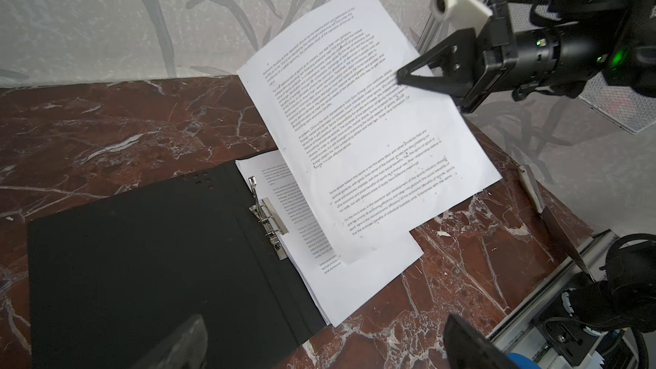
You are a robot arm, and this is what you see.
1. The metal spine clip at (261, 209) and the top sheet at (386, 158), which one is more close to the robot fingers?
Between the metal spine clip at (261, 209) and the top sheet at (386, 158), the closer to the fingers is the top sheet.
